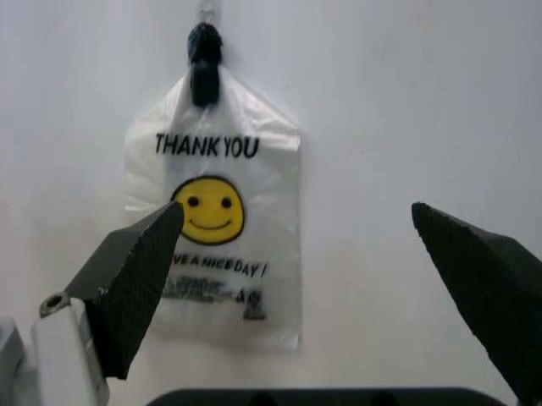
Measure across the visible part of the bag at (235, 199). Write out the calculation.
Actual size ≈ 29.2 cm
Endpoints: (126, 200), (298, 199)
Size in pixels = √((298 - 126)² + (200 - 199)²) = 172 px
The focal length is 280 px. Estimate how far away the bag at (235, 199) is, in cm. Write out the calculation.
Depth = focal length × actual size / size in pixels = 280 × 29.2 / 172 = 47.5 cm
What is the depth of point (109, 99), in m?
0.474
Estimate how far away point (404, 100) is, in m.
0.396
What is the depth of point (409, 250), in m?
0.427
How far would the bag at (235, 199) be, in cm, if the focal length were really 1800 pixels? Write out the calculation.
Depth = focal length × actual size / size in pixels = 1800 × 29.2 / 172 = 305.6 cm
